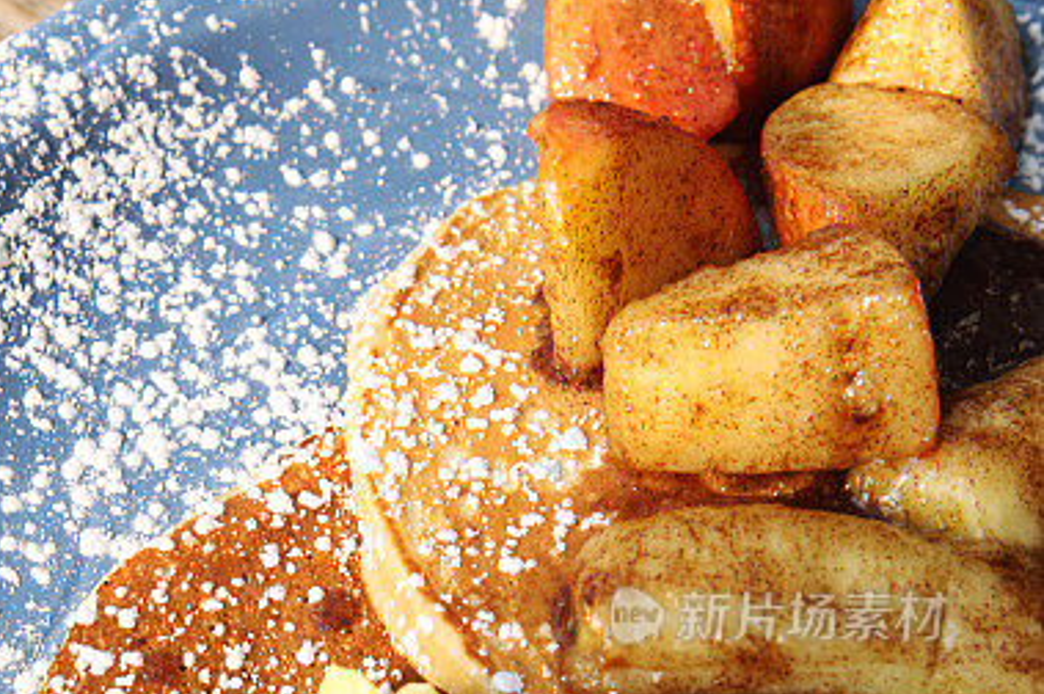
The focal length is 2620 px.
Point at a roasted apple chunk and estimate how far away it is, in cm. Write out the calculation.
Pixel: (775, 364)
Endpoints: (607, 395), (929, 334)
Size in pixels = √((929 - 607)² + (395 - 334)²) = 328 px
Physical size ≈ 4.1 cm
Distance from the camera = focal length · physical size / size in pixels = 2620 · 4.1 / 328 = 32.7 cm
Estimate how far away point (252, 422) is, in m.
0.37
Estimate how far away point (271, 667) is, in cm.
34.3
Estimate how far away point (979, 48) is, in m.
0.37
